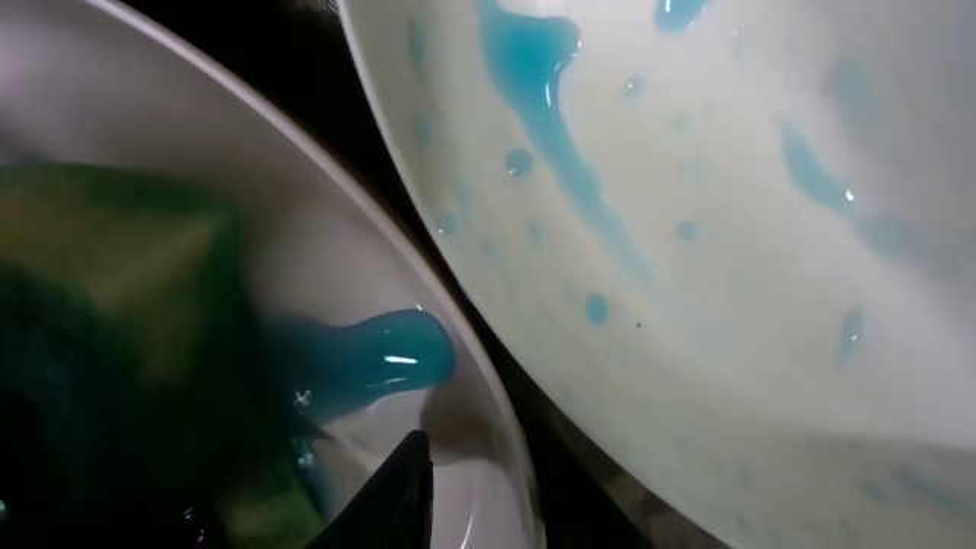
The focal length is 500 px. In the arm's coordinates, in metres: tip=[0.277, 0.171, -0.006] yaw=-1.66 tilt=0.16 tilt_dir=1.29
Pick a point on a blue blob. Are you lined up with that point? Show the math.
Blue blob: at (374, 354)
Spot straight below the gripper: (484, 443)
Gap right in the picture: about -0.023 m
Gap up in the picture: about 0.016 m
Picture right, in the arm's axes = (cos(yaw), sin(yaw)) = (cos(-1.66), sin(-1.66)) = (-0.089, -0.996)
Picture up, in the arm's axes = (-sin(yaw), cos(yaw)) = (0.996, -0.089)
Move = gap right * picture right + gap up * picture up = -0.023 * (-0.089, -0.996) + 0.016 * (0.996, -0.089) = (0.018, 0.021) m
New position = tip + move = (0.277, 0.171) + (0.018, 0.021) = (0.295, 0.192) m
Distance to move = sqrt(0.018^2 + 0.021^2) = 0.028 m
Lined up (within 0.02 m)? 0.028 >= 0.02, so no
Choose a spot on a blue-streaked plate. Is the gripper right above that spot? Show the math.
Blue-streaked plate: at (732, 229)
Spot straight below the gripper: (484, 443)
Gap right in the picture: about 0.039 m
Gap up in the picture: about 0.045 m
Picture right, in the arm's axes = (cos(yaw), sin(yaw)) = (cos(-1.66), sin(-1.66)) = (-0.089, -0.996)
Picture up, in the arm's axes = (-sin(yaw), cos(yaw)) = (0.996, -0.089)
Move = gap right * picture right + gap up * picture up = 0.039 * (-0.089, -0.996) + 0.045 * (0.996, -0.089) = (0.041, -0.043) m
New position = tip + move = (0.277, 0.171) + (0.041, -0.043) = (0.318, 0.128) m
Distance to move = sqrt(0.041^2 + (-0.043)^2) = 0.059 m
Lined up (within 0.02 m)? 0.059 >= 0.02, so no
